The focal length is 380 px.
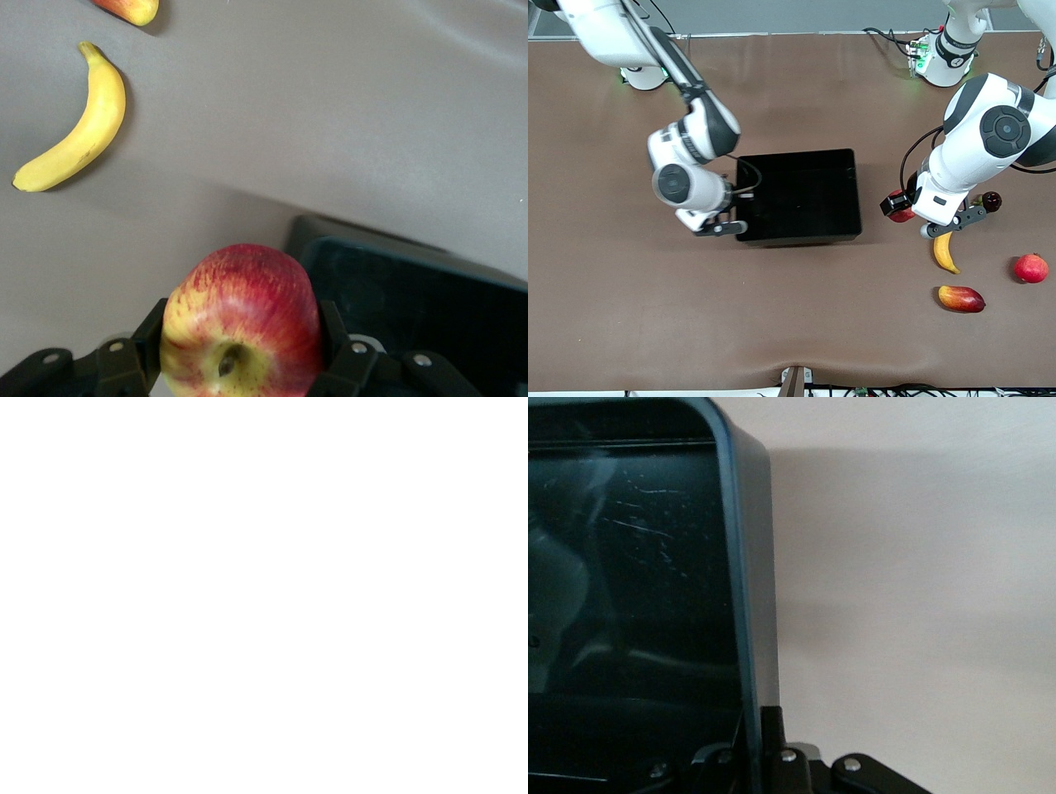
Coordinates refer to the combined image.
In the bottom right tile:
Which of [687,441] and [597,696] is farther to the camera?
[597,696]

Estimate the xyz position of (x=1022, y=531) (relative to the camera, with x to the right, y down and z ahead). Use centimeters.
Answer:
(13.0, -3.6, 21.3)

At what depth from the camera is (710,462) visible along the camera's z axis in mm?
186

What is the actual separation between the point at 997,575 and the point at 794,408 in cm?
15.2

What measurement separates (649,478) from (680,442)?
2.6cm

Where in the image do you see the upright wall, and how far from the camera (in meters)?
(751, 646), 0.109 meters

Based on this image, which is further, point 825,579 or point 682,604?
point 825,579

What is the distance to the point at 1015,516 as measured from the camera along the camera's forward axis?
0.690ft

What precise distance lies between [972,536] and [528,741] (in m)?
0.309

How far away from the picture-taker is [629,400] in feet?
0.279

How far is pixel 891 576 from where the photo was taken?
23.4 cm

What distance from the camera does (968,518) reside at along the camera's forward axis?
0.215 metres

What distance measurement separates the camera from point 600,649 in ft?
0.774

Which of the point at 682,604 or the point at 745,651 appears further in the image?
the point at 682,604

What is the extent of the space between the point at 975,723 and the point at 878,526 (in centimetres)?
15.2

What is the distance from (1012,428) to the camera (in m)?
0.195

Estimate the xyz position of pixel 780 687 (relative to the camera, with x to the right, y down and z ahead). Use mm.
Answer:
(-9, 67, 276)

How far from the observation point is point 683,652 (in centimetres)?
22.9
